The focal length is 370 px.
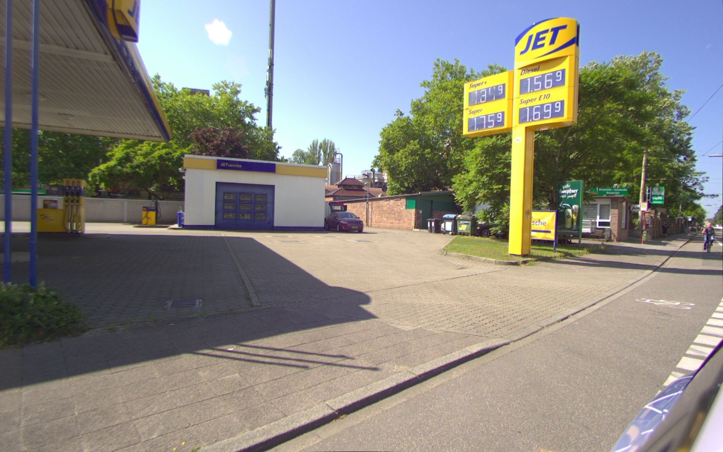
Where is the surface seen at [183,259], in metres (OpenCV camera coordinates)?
(-4.74, 0.99, 10.24)

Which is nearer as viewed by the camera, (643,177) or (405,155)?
(405,155)

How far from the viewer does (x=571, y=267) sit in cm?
1203

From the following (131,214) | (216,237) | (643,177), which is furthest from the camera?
(643,177)

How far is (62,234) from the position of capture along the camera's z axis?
1397 cm

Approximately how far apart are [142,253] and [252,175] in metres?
14.7

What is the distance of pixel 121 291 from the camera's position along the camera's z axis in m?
6.27

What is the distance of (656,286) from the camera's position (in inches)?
361

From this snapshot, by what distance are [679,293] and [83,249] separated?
15379 millimetres

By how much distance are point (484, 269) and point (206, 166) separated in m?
19.0

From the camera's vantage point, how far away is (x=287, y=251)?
13.4m

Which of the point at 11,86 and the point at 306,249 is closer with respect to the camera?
the point at 11,86

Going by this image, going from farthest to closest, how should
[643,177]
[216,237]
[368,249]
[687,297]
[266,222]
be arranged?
[643,177]
[266,222]
[216,237]
[368,249]
[687,297]

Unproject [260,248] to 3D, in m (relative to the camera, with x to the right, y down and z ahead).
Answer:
(-3.58, 0.96, 13.88)

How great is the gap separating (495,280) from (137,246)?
1101 centimetres

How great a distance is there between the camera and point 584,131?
2074 cm

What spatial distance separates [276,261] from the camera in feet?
34.1

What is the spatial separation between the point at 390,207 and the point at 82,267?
3067 cm

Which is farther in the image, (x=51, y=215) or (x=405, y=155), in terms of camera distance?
(x=405, y=155)

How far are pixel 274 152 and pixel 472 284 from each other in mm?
42058

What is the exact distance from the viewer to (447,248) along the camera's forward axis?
14.8 m

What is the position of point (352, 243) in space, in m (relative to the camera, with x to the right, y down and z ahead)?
(-0.20, 0.96, 17.56)

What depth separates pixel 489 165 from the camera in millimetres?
19038
